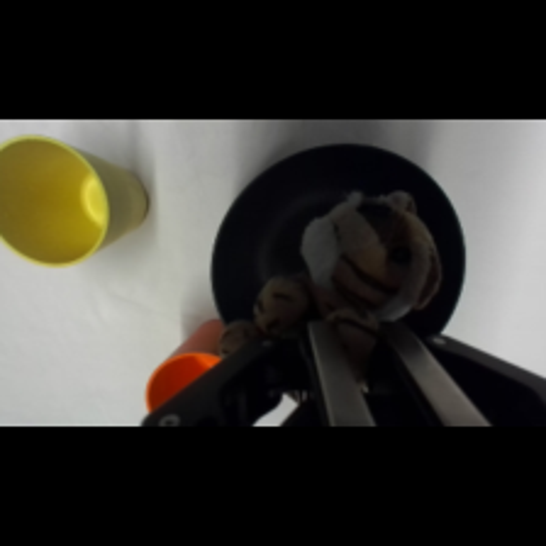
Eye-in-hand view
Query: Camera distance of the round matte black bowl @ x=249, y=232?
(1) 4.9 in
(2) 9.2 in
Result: (2) 9.2 in
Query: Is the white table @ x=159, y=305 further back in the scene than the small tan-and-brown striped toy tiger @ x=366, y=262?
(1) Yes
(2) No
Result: (1) Yes
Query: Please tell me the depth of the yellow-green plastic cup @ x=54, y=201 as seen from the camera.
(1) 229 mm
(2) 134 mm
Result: (1) 229 mm
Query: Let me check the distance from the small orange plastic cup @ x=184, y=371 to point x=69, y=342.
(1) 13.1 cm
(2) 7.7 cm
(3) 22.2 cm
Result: (1) 13.1 cm
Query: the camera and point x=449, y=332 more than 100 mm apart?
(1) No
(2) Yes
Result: (2) Yes
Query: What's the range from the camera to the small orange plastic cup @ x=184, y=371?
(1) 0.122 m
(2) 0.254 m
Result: (2) 0.254 m
